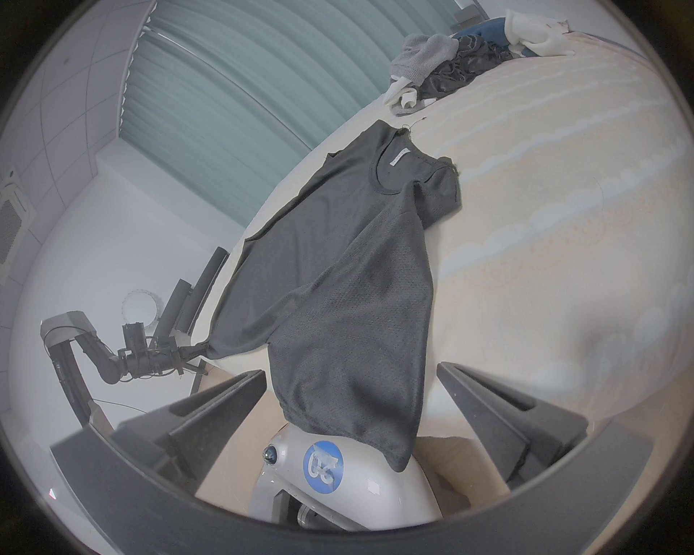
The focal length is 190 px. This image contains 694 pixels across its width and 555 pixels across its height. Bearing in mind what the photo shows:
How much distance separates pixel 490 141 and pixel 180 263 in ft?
9.23

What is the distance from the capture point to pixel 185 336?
184.7cm

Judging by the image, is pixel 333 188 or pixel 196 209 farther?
pixel 196 209

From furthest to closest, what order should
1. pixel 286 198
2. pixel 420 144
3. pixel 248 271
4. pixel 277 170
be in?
pixel 277 170, pixel 286 198, pixel 248 271, pixel 420 144

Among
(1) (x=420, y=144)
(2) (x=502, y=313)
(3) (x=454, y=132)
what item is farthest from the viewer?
(1) (x=420, y=144)

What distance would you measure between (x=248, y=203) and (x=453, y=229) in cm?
257.4

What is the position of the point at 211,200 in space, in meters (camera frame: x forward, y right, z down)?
(2.079, -1.808, -1.033)

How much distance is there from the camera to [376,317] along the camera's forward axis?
12.1 centimetres

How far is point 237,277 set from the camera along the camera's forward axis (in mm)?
507

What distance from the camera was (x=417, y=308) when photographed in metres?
0.11

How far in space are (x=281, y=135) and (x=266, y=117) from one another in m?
0.22

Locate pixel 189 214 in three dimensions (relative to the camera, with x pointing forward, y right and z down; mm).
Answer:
(1939, -2055, -822)

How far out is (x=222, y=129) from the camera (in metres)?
1.31

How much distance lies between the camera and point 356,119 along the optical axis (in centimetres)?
73.8

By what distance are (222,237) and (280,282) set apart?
2627 millimetres

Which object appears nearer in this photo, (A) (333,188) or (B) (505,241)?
(B) (505,241)

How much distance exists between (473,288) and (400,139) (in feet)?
0.87

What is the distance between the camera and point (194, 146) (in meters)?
1.43

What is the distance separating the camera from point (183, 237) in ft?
6.23

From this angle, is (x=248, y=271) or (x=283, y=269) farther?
(x=248, y=271)

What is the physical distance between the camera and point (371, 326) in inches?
4.79

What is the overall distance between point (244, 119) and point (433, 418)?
212.8 cm

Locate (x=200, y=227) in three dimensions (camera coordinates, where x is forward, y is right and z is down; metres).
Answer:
(2.058, -1.934, -0.665)
